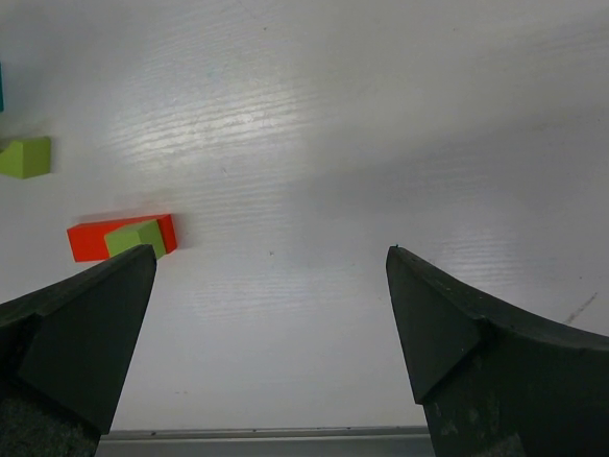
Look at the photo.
(1) If your eyes travel up the frame, which of the green curved block seen at 26,159 or the small green cube seen at 142,233 is the final one they meet?
Options: the small green cube | the green curved block
Solution: the green curved block
(2) Which way, left or right in the camera's view, would the small green cube seen at 142,233 move if kicked on the side turned toward the green curved block seen at 26,159?
Options: left | right
Solution: right
(3) To reach the red block seen at 86,237 from the image centre, should the gripper move towards or away from the image's right edge?
Options: towards | away from
Solution: away from
(4) Suppose a pointer is wrongly resting on the green curved block seen at 26,159 instead of the small green cube seen at 142,233. To fix it, should it slide right or left in the picture?
Options: right | left
Solution: right
(5) If the photo were flipped upside down, which of the green curved block seen at 26,159 or the small green cube seen at 142,233 would end up nearer the top edge?
Options: the green curved block | the small green cube
Solution: the small green cube
